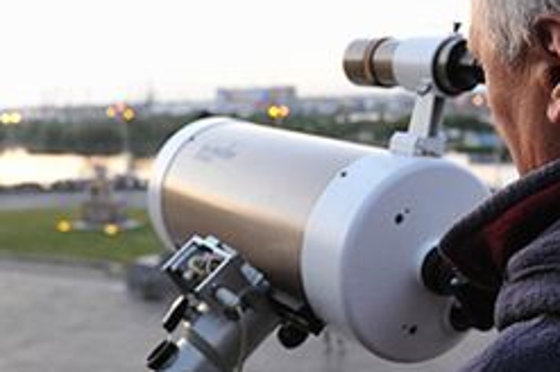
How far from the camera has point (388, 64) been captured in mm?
2138

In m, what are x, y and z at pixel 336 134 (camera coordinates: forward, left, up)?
(2.42, -0.14, 0.12)

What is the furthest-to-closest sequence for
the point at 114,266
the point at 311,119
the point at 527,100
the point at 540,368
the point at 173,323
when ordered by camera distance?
1. the point at 114,266
2. the point at 311,119
3. the point at 173,323
4. the point at 527,100
5. the point at 540,368

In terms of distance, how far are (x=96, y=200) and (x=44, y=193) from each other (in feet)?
47.0

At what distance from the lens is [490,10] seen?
112cm

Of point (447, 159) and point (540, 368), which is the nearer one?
point (540, 368)

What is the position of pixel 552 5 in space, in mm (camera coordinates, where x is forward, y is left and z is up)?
(1047, -286, 190)

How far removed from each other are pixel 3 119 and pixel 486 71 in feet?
178

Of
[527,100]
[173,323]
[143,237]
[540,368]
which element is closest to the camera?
[540,368]

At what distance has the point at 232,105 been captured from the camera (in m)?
3.03

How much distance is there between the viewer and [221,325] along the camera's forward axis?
6.22 ft

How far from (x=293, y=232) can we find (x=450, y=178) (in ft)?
1.10

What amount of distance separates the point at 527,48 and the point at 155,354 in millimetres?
1020

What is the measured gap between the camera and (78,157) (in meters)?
44.4

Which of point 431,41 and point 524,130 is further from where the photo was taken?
point 431,41

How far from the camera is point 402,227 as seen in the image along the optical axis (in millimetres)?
1940

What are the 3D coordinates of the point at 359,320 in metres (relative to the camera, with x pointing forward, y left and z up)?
(1.92, -0.15, -0.26)

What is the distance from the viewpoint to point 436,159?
2.01 meters

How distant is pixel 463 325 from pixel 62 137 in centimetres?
4629

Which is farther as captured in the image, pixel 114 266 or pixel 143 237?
pixel 143 237

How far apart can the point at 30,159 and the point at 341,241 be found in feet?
170

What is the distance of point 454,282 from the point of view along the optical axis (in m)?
1.80

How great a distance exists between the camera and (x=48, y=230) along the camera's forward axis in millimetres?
26875
